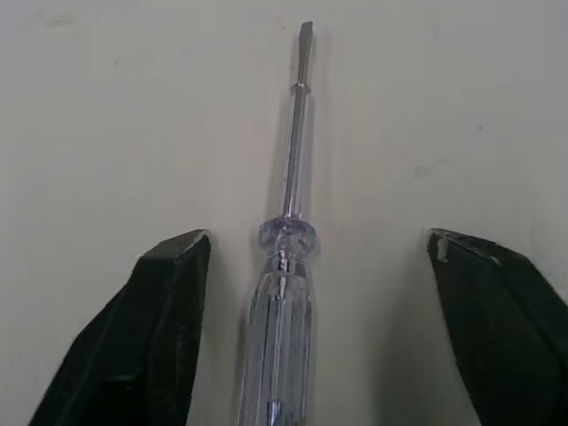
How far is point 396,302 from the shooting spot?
3.87 inches

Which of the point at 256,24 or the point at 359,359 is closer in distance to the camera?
the point at 359,359

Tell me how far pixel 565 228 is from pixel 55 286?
0.396 feet

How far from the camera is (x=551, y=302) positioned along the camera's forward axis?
2.66 inches

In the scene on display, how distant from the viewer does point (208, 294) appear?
0.101m

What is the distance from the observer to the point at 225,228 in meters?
0.106

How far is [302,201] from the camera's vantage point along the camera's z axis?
0.108 m

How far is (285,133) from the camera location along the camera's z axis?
0.375 feet

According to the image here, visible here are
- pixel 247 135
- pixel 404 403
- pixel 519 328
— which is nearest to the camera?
pixel 519 328

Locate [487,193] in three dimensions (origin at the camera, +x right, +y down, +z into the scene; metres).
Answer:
(0.050, -0.005, 0.106)

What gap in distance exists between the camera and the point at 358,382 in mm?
92

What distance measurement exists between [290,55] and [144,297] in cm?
8.1

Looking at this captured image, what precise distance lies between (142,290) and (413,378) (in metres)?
0.059

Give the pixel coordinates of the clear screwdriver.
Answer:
[284, 312]

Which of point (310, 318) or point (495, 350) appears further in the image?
point (310, 318)

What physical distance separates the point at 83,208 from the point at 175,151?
0.090 feet

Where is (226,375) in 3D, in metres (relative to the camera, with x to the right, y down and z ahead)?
(-0.012, 0.035, 0.095)

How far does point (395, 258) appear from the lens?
0.102 meters
